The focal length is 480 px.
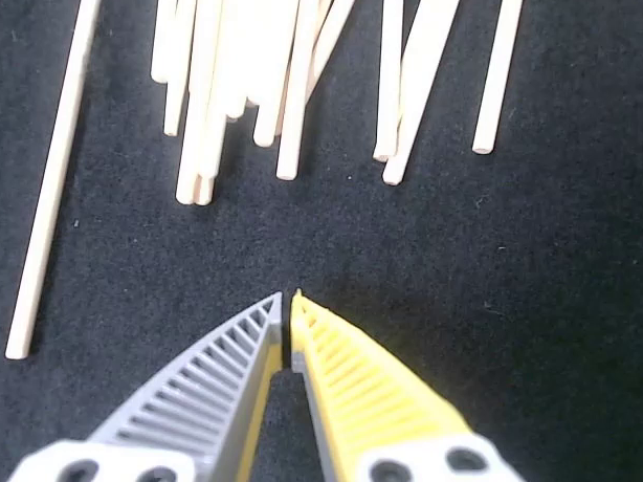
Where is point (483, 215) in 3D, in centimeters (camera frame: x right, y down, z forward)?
(4.9, -0.8, 14.6)

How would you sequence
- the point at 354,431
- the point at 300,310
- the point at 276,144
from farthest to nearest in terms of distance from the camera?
the point at 276,144, the point at 300,310, the point at 354,431

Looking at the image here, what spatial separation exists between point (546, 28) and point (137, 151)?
13.6 cm

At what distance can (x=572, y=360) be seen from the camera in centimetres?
13.9

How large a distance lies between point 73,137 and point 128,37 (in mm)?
39

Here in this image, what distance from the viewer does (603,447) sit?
5.35 inches

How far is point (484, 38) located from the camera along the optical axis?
0.153 meters

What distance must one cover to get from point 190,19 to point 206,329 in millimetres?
100

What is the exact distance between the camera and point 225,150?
153mm

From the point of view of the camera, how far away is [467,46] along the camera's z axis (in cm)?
15.3

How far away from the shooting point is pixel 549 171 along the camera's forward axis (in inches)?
5.76

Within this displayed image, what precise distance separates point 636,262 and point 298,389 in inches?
4.15

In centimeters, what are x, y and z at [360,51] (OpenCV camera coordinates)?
(1.3, -6.1, 15.4)

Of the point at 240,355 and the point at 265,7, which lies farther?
the point at 265,7

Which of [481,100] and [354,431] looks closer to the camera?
[354,431]

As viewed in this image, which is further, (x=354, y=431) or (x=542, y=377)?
(x=542, y=377)

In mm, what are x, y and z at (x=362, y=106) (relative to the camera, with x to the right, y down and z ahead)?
(13, -43, 152)

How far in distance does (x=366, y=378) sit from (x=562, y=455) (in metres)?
0.077

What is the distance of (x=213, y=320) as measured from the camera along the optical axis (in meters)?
0.146

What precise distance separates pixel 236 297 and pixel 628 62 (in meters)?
0.142

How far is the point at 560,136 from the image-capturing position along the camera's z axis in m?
0.147

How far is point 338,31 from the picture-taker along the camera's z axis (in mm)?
154

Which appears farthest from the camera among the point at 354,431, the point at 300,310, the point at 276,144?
the point at 276,144
